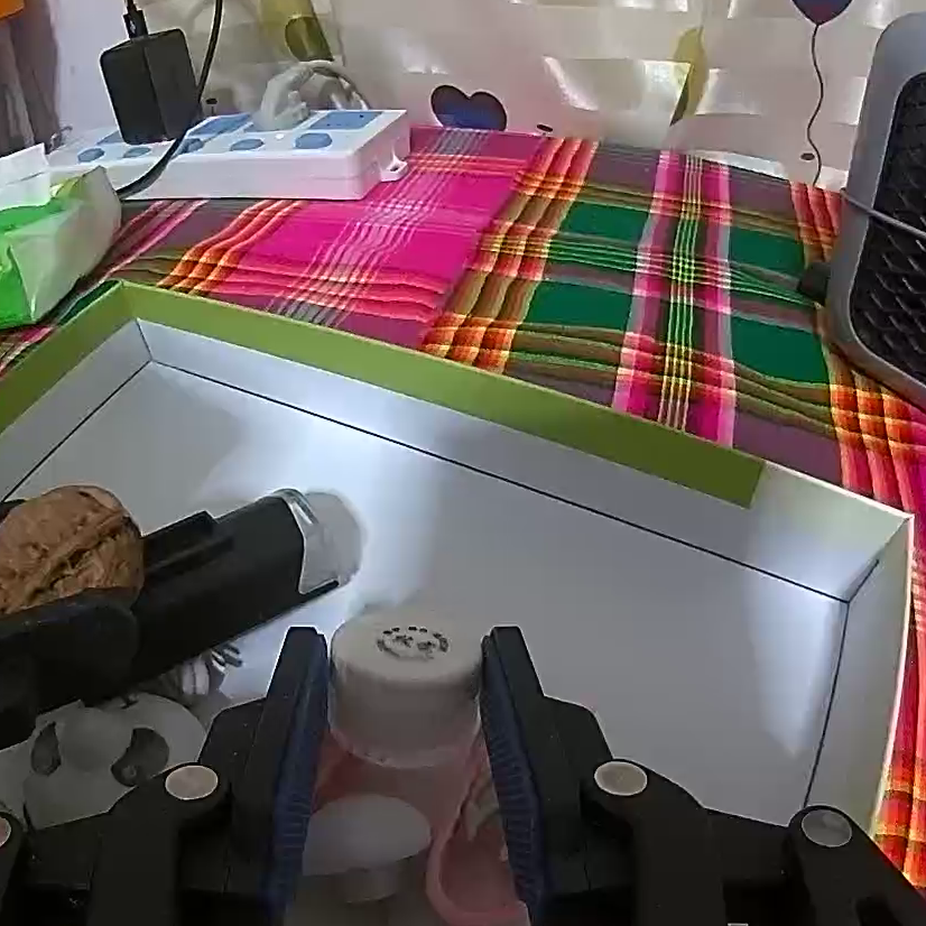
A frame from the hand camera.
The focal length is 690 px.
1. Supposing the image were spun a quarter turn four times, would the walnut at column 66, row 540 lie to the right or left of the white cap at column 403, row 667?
Left
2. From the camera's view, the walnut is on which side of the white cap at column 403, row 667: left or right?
Left
